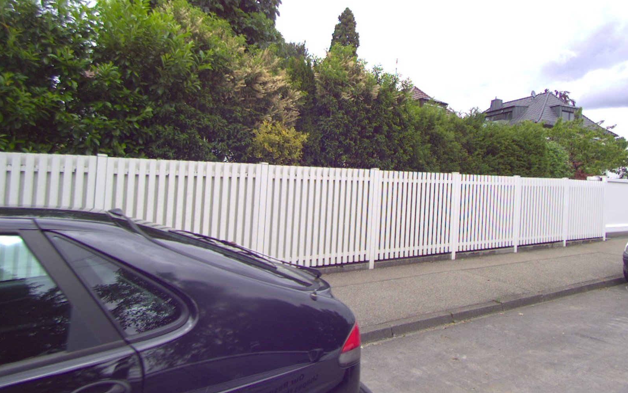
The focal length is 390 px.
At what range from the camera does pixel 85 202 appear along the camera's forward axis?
4.41m

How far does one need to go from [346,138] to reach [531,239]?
18.7 ft

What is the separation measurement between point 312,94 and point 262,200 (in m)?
2.02

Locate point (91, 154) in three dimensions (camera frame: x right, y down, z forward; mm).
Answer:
(-2625, -470, 4436)

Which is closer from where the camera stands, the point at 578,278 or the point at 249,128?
the point at 249,128

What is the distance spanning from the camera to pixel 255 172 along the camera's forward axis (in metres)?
5.57

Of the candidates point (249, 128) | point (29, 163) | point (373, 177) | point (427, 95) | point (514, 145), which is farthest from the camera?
point (514, 145)

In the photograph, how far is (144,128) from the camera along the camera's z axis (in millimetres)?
4972

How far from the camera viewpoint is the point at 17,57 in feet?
13.5

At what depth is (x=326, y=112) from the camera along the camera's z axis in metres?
6.55

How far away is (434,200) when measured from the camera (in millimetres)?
7735

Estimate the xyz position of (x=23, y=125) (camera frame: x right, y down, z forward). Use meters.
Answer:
(-3.78, -0.89, 4.84)

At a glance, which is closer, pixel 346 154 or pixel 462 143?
pixel 346 154

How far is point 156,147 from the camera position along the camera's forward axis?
16.6 ft

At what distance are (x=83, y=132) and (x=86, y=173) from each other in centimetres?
57

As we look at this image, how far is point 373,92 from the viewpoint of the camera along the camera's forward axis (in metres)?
6.79

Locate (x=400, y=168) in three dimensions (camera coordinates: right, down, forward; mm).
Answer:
(1618, -503, 7397)

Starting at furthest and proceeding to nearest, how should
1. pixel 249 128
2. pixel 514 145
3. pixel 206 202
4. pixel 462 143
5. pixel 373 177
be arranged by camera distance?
pixel 514 145 → pixel 462 143 → pixel 373 177 → pixel 249 128 → pixel 206 202

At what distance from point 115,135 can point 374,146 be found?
423 cm

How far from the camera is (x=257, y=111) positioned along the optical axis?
5.81 m

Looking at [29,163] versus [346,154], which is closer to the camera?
[29,163]

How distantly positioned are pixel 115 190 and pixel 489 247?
24.8ft

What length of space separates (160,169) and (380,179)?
3.75 metres
